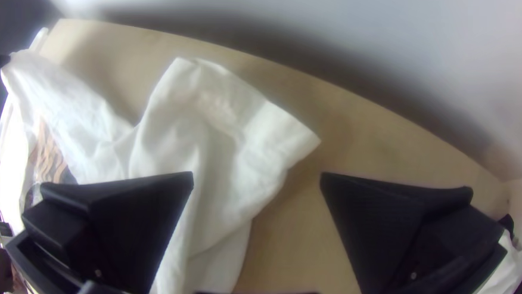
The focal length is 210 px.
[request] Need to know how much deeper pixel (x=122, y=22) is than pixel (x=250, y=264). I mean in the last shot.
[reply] Roughly 27.8 cm farther from the camera.
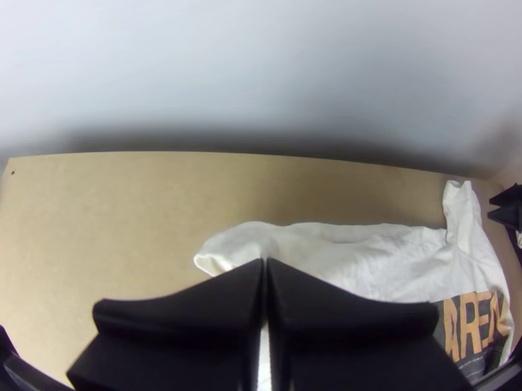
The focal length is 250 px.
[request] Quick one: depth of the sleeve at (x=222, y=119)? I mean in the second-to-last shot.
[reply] I'd say 14.8 cm.
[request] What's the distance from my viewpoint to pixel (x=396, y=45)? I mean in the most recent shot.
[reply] I'd estimate 28.2 cm.
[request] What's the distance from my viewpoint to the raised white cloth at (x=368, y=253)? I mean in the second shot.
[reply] Maybe 26.0 cm.
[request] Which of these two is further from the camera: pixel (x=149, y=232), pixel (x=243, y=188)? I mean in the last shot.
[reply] Pixel (x=243, y=188), I'd say.
